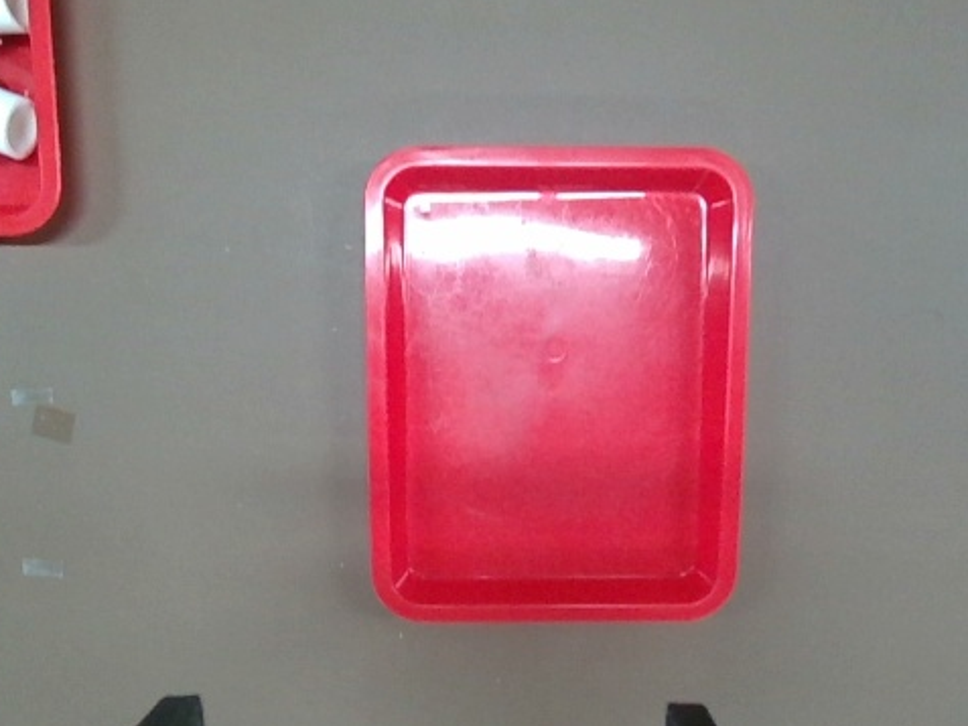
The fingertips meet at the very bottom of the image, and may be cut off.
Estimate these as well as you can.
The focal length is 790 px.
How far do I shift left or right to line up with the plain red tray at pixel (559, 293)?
0.061 m right.

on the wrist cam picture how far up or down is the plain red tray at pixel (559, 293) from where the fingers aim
0.113 m up.

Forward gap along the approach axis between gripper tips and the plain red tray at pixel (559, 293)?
0.419 m.

